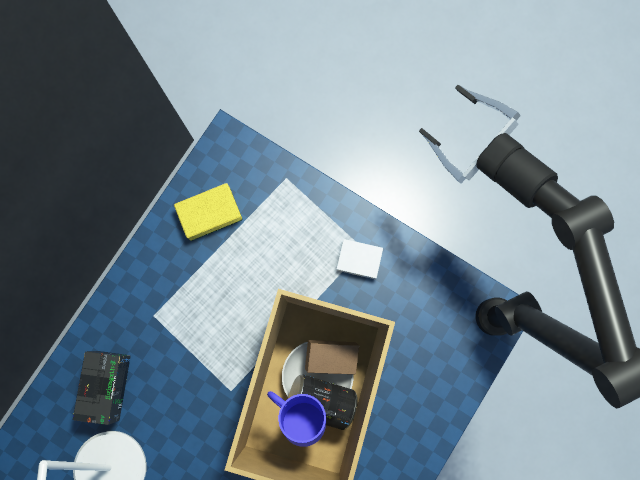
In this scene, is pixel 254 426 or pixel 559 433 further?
pixel 559 433

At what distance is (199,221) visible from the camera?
131.5 centimetres

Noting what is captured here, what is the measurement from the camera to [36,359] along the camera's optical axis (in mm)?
1872

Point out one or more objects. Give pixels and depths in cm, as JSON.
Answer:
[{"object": "box", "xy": [331, 357], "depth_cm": 123.6}, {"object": "can", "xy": [329, 399], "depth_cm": 118.7}]

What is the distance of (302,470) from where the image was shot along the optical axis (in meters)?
1.209

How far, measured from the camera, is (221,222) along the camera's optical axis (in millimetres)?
1315

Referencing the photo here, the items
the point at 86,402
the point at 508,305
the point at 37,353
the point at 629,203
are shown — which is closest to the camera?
the point at 508,305

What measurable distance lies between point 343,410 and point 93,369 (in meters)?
0.464

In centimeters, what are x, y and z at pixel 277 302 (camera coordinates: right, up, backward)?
(-7.0, -10.3, -111.2)

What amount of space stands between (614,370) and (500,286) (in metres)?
0.509

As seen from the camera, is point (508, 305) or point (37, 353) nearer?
point (508, 305)

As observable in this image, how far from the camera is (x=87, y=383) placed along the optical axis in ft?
4.061

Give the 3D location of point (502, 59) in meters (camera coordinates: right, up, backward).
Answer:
(0.554, 0.548, -2.051)

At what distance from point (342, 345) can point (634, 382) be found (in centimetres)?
53.8

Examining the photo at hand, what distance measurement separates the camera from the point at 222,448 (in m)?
1.290

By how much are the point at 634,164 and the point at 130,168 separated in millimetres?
1441

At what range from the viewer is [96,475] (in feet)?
4.153

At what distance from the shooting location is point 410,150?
6.592 feet
